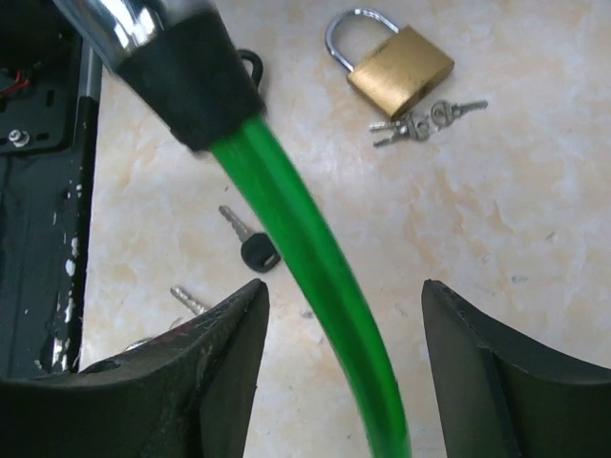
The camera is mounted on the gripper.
How far to go forward till I'm level with the key at [259, 252]?
Options: 18.8cm | 36.6cm | 5.0cm | 9.6cm
Answer: 9.6cm
The key at [259, 252] sideways from the fingers: how far?
Options: 6.6cm right | 6.6cm left
Answer: 6.6cm left
Which side would I find the brass padlock on relative to my fingers, left or right?
Options: right | left
Answer: right
What's the approach distance from the fingertips to the brass padlock?
Options: 33.3cm | 20.9cm
Answer: 20.9cm
